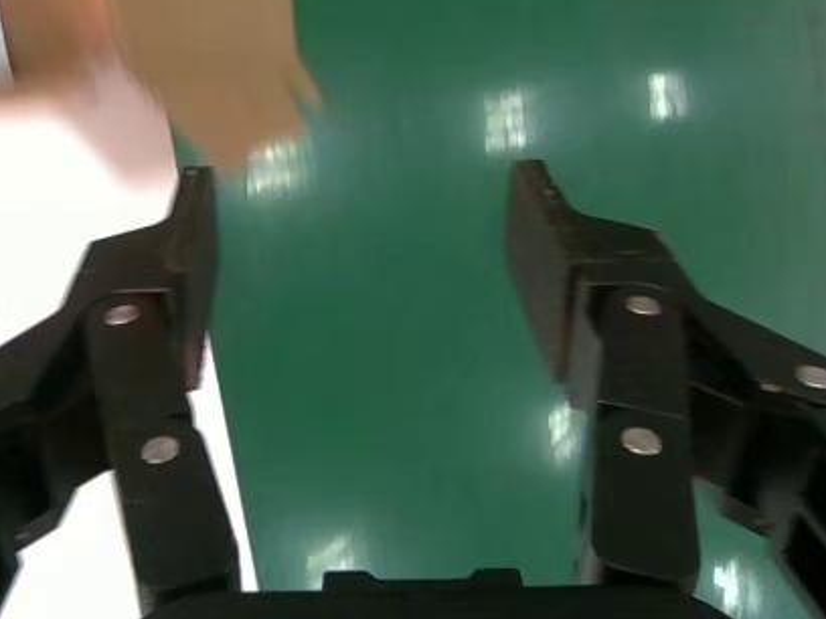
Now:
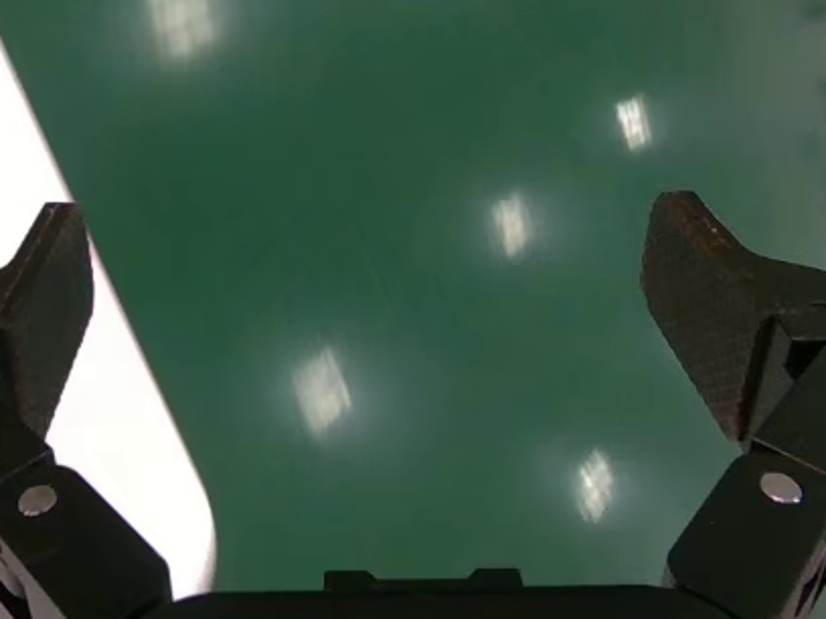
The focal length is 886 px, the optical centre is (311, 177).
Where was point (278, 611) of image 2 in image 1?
on the gripper
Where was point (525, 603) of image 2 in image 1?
on the gripper
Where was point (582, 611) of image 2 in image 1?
on the gripper
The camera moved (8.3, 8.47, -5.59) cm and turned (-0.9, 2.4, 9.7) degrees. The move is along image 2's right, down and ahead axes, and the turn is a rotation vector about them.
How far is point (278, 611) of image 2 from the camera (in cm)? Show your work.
In image 1: it moves with the camera, so can't triangulate
Depth by eye ≈ 6.8 cm
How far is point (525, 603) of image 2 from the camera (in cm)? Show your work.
In image 1: it moves with the camera, so can't triangulate
Depth by eye ≈ 6.9 cm
